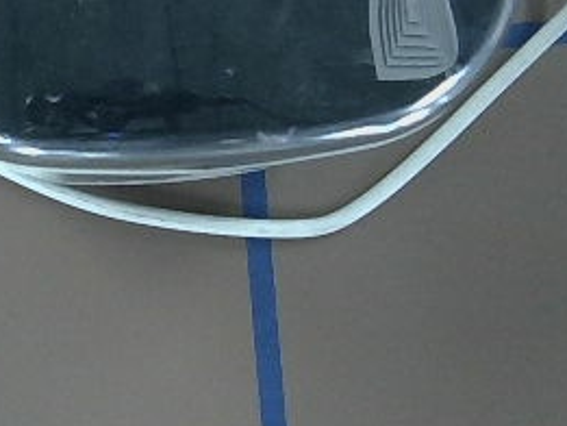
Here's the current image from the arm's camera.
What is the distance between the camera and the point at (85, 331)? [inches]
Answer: 15.6
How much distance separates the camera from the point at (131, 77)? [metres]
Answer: 0.215
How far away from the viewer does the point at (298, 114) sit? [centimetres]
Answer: 22.3
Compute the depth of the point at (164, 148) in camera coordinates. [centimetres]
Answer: 22.0
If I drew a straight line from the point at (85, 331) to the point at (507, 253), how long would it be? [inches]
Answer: 6.9
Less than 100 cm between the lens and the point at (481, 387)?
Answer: yes
